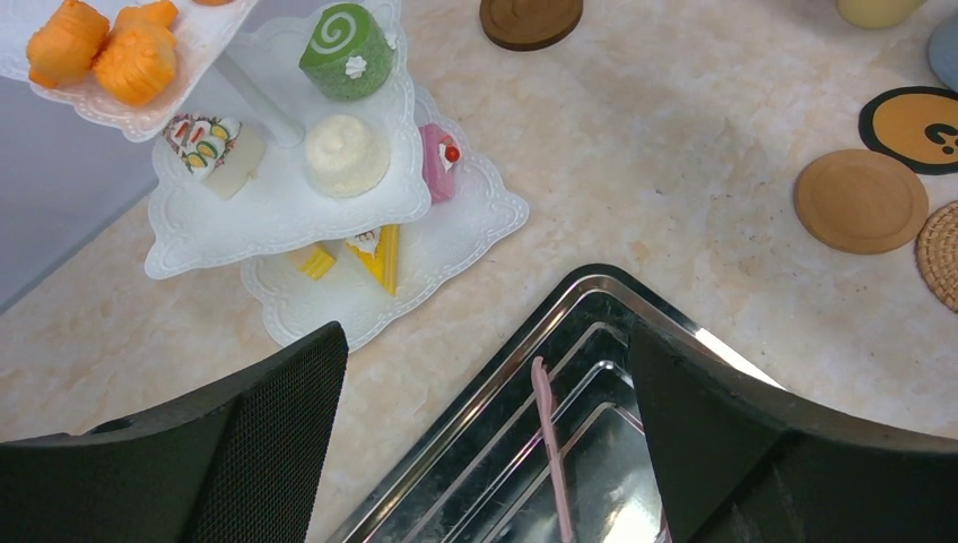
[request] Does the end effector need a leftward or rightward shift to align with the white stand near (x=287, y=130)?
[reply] left
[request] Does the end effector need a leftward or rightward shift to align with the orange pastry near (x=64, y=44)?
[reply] left
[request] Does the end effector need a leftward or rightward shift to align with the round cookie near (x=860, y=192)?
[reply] right
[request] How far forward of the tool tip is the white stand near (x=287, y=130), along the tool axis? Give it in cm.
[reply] about 21 cm
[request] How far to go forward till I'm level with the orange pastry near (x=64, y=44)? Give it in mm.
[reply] about 116 mm
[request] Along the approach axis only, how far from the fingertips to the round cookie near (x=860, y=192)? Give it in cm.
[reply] about 21 cm
